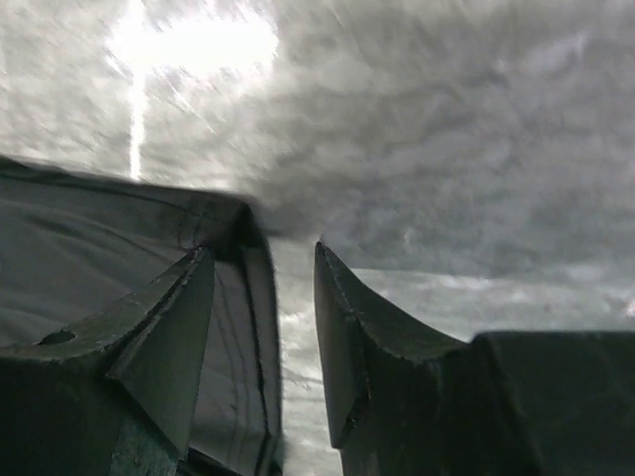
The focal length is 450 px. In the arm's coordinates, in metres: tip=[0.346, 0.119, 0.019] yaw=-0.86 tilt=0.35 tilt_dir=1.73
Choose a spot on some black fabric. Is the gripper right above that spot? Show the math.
Black fabric: pixel (18, 250)
Spot straight below the gripper: (268, 242)
Offset right in the picture ≈ -0.116 m
Offset up in the picture ≈ -0.035 m
Picture right, in the arm's axes = (cos(yaw), sin(yaw)) = (cos(-0.86), sin(-0.86)) = (0.652, -0.758)
Picture up, in the arm's axes = (-sin(yaw), cos(yaw)) = (0.758, 0.652)
Move = offset right × picture right + offset up × picture up = -0.116 × (0.652, -0.758) + (-0.035) × (0.758, 0.652) = (-0.102, 0.065) m
Goal = tip + move = (0.346, 0.119) + (-0.102, 0.065) = (0.244, 0.184) m
Distance to move = √((-0.102)² + 0.065²) = 0.121 m
Lined up (within 0.02 m)? 0.121 ≥ 0.02, so no
